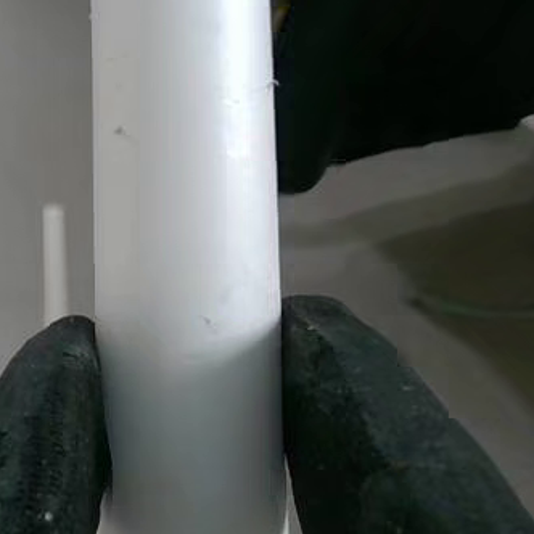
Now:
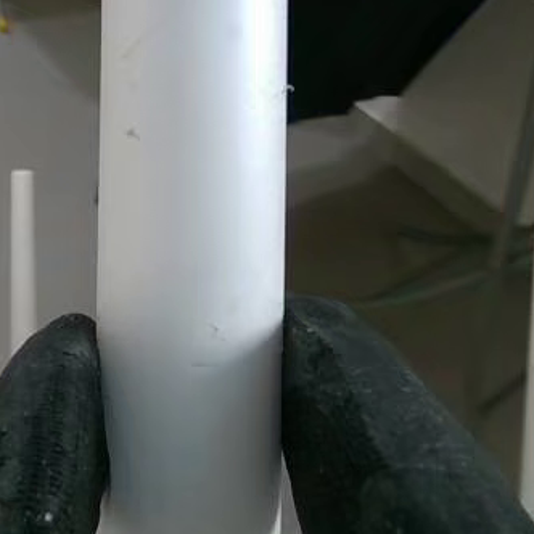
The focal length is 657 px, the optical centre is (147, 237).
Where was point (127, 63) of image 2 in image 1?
moved
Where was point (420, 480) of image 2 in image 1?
on the gripper
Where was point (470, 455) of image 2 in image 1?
on the gripper
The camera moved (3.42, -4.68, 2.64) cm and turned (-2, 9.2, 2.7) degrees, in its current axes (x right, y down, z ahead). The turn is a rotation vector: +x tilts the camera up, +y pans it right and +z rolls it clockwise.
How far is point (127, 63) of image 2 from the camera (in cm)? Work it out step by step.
In image 1: it moved, so can't triangulate
Depth by eye ≈ 8.5 cm
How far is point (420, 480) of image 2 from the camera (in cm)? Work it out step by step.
In image 1: it moves with the camera, so can't triangulate
Depth by eye ≈ 5.8 cm
